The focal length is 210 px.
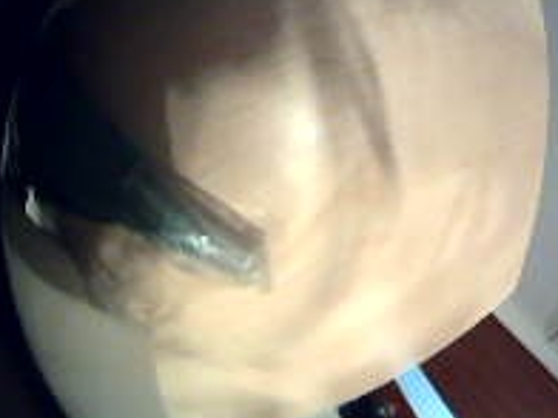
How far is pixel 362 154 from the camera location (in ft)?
0.216

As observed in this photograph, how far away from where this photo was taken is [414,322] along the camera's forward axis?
0.126 meters

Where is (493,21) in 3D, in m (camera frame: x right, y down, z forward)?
(0.072, -0.078, 0.034)

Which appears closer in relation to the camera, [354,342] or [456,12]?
[456,12]

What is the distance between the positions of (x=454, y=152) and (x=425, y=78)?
34 mm

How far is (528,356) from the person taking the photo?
1.490 ft

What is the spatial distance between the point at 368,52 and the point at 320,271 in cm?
8.4

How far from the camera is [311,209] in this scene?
2.96 inches

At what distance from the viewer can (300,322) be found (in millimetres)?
108

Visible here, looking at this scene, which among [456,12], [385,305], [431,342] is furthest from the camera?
[431,342]

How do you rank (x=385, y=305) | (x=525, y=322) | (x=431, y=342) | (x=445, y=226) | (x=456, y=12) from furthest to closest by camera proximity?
(x=525, y=322), (x=431, y=342), (x=385, y=305), (x=445, y=226), (x=456, y=12)

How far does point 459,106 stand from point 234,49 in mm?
80

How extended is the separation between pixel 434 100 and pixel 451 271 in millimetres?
109

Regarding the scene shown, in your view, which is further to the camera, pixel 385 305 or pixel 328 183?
pixel 385 305

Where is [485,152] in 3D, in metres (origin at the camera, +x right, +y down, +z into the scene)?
(0.090, -0.027, 0.063)

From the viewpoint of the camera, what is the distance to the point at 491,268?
0.359 feet

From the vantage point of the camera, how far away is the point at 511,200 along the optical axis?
77 millimetres

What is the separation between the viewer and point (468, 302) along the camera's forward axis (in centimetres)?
13.0

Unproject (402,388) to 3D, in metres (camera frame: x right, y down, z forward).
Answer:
(0.622, 1.180, 0.968)

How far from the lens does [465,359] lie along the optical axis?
2.562 feet

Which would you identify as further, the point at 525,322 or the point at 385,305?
the point at 525,322

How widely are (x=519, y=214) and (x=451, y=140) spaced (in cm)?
10.7
